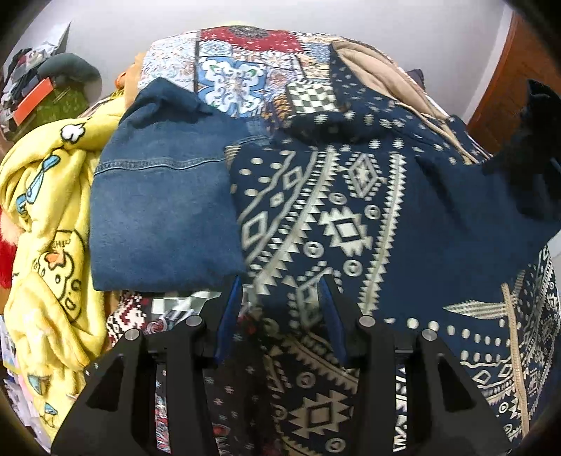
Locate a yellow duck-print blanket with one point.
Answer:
(46, 225)

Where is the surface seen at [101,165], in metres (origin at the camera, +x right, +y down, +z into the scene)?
(-0.212, -0.071, 0.180)

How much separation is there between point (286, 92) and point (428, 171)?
242 mm

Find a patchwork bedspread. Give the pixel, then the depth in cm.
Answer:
(242,67), 30.9 cm

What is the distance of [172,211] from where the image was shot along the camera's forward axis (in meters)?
0.186

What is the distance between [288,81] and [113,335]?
0.451 metres

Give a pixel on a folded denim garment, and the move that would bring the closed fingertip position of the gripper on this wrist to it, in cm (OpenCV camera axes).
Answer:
(161,210), offset (-11.5, -4.9, 5.3)

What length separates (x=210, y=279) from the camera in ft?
0.525

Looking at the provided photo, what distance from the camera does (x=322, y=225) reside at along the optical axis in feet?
0.489

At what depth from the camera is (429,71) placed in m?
1.005

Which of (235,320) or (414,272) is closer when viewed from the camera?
(235,320)

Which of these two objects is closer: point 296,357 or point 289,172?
point 296,357

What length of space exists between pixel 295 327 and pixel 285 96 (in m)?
0.308

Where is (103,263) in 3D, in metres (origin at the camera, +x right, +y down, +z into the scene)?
(-0.167, 0.035, 0.149)

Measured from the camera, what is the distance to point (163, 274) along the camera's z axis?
0.157 metres

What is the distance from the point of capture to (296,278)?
0.432 feet

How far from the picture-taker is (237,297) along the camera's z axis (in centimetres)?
10.1

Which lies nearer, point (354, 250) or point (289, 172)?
point (354, 250)

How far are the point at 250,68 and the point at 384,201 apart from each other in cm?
34.4

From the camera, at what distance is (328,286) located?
102 mm
